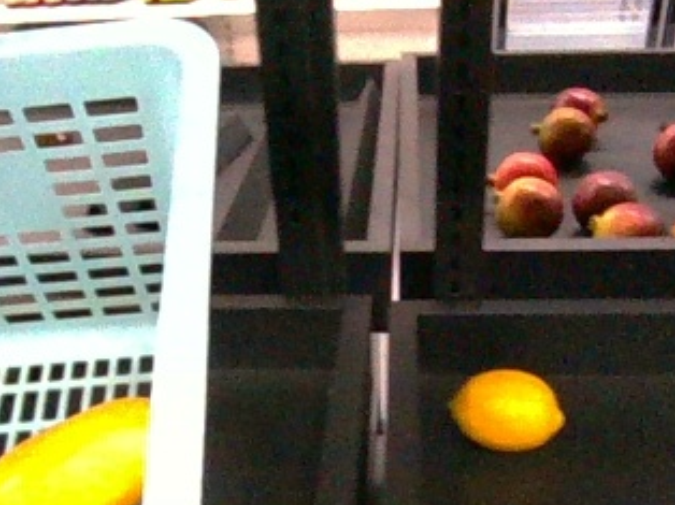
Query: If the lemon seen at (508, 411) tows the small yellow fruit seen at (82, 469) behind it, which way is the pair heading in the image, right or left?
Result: right
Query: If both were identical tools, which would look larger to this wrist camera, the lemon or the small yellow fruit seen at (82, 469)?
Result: the small yellow fruit
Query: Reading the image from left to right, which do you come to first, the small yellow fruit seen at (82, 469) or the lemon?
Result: the small yellow fruit
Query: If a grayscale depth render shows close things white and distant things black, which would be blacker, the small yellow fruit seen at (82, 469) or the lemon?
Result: the lemon
